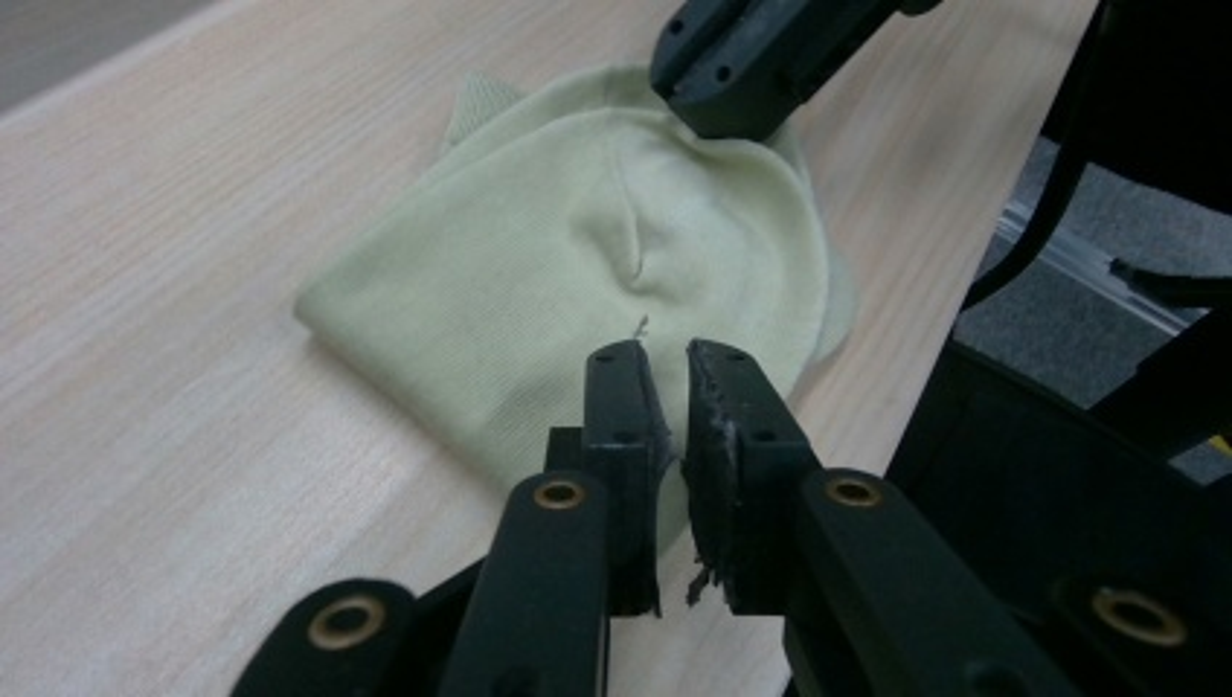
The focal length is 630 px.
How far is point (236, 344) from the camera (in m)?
0.120
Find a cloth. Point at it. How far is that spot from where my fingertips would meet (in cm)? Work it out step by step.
Where the fingertips would meet: at (670, 390), depth ≈ 11.4 cm
Cloth: at (582, 248), depth ≈ 11.3 cm
Ahead = object depth - fingertip depth = 11.3 - 11.4 = -0.1 cm
Right of the fingertips ≈ -1.6 cm
Down from the fingertips ≈ -2.5 cm
Total distance = √(ahead² + right² + down²) = √((-0.1)² + (-1.6)² + (-2.5)²) = 3.0 cm
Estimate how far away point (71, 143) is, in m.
0.133
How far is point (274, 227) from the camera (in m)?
0.133
